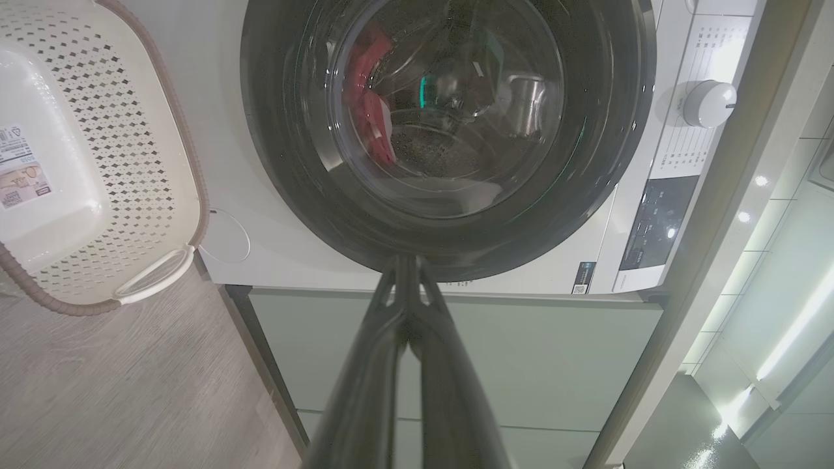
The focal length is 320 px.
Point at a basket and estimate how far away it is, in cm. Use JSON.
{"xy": [97, 98], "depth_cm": 39.6}
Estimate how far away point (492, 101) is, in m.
0.46
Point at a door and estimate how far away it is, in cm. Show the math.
Position in the image: (606, 98)
Endpoints: (254, 141), (638, 141)
Span in the image = 638 − 254 = 384 px
Real span ≈ 50.8 cm
Distance from the camera = focal length × real span ÷ span in the image = 320 × 50.8 ÷ 384 = 42.3 cm
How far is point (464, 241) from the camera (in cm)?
50.7
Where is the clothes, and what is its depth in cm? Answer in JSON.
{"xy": [368, 98], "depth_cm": 52.9}
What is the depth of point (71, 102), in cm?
39.3
